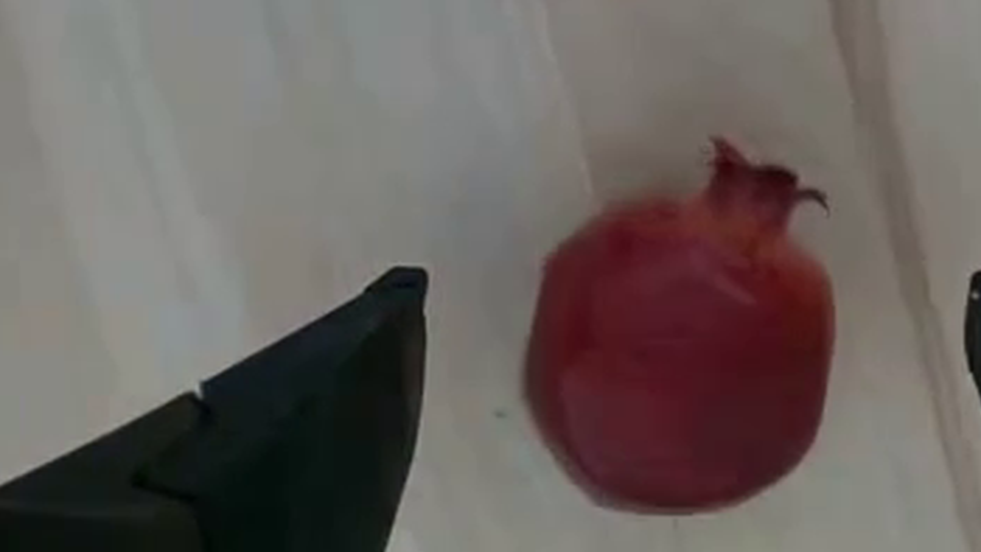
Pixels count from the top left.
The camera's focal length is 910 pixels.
Camera-to-red fruit range? Round it.
5 inches
Would you say the end effector should go up or down, in its camera view, to point directly at the red fruit?
down
